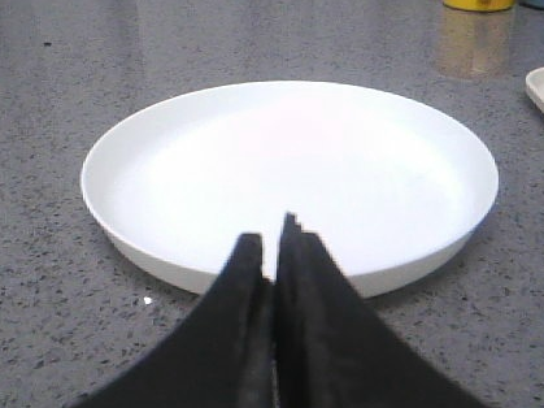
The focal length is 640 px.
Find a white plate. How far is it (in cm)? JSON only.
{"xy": [379, 173], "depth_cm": 31.2}
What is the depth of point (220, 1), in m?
0.651
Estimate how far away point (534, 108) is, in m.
0.394
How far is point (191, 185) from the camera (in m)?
0.306
